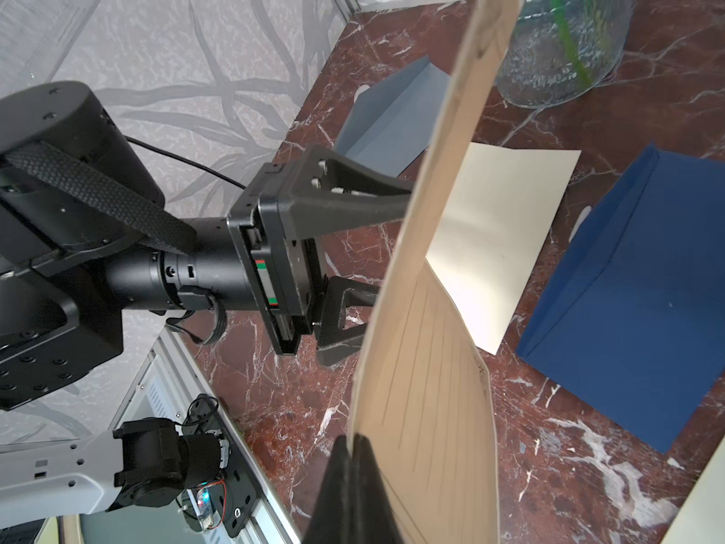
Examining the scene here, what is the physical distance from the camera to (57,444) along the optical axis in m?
0.308

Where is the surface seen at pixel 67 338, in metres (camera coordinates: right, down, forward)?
(-0.157, 0.033, 0.155)

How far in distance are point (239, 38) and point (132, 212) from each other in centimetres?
55.5

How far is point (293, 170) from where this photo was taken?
154 mm

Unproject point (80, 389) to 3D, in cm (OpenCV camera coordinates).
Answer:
(-55.6, 21.5, 57.5)

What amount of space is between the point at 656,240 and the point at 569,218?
0.067 meters

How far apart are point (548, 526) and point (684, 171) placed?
1.010 feet

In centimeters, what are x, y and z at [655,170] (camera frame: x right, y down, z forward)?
(26.8, -8.7, 29.4)

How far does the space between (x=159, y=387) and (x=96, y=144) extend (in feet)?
1.959

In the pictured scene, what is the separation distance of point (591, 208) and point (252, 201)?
0.323m

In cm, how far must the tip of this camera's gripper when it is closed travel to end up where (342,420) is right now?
30.6

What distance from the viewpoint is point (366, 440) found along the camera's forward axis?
88mm

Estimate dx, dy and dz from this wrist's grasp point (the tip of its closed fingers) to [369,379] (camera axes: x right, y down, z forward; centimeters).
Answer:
(0.6, -2.1, -0.4)

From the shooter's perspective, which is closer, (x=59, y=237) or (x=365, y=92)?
(x=59, y=237)

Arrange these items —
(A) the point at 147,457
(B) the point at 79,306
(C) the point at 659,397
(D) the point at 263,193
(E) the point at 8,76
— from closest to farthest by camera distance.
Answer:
(D) the point at 263,193 → (B) the point at 79,306 → (C) the point at 659,397 → (A) the point at 147,457 → (E) the point at 8,76

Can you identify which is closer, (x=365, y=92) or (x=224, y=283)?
(x=224, y=283)

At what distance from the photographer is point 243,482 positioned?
0.409m

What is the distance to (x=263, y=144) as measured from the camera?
2.126 ft

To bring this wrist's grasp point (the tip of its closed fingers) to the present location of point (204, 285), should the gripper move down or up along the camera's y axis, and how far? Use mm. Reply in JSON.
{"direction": "up", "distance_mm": 44}

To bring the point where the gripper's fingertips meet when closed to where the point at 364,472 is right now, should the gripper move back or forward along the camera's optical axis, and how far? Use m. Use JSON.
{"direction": "back", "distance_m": 0.020}

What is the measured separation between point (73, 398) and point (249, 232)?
28.01 inches

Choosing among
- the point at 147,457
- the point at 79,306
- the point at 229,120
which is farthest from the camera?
the point at 229,120

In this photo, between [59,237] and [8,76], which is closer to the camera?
[59,237]

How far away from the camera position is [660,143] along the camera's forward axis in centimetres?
29.8

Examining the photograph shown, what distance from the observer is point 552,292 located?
294 mm

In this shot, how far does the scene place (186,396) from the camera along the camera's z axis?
53.9 cm

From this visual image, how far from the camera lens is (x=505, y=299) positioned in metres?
0.325
